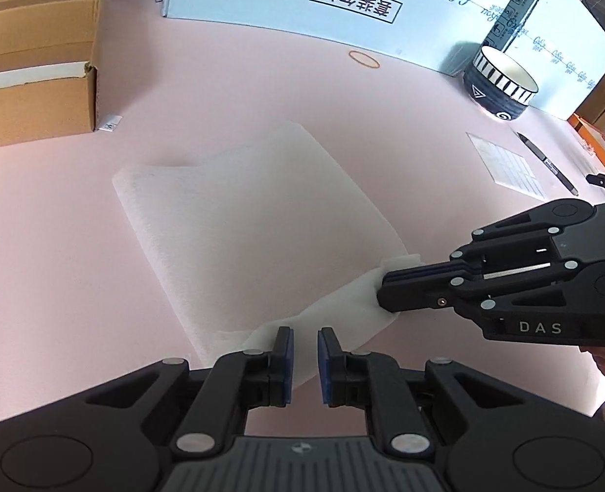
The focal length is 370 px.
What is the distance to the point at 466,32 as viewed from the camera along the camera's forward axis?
1.526ft

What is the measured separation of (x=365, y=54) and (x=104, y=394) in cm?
50.2

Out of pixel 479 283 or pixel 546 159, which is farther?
pixel 546 159

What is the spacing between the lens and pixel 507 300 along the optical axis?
5.96 inches

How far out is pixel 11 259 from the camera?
0.147 meters

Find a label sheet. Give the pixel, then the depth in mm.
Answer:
(506, 165), 405 mm

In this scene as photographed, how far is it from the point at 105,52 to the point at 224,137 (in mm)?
172

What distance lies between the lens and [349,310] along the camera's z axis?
0.645ft

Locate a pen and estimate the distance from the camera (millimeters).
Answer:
(546, 162), 476 millimeters

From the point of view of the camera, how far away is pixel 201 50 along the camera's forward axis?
326mm

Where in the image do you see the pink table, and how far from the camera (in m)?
[32, 273], 0.148 m

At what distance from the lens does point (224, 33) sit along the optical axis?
14.42 inches

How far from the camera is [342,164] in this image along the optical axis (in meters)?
0.280

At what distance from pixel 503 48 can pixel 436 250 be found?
1.670 feet

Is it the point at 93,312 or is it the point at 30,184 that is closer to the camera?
the point at 93,312

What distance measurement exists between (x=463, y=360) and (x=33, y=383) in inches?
9.35

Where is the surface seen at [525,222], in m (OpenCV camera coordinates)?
(0.145, -0.016, 0.207)

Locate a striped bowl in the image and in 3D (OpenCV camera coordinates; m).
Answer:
(501, 87), at (0.291, -0.232, 0.442)

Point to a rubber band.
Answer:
[364, 60]

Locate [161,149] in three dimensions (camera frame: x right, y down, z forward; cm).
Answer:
(-9.4, -6.4, 22.7)

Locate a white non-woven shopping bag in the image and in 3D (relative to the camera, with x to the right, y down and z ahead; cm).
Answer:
[247,224], at (-3.2, -1.3, 21.4)

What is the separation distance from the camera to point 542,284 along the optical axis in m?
0.152
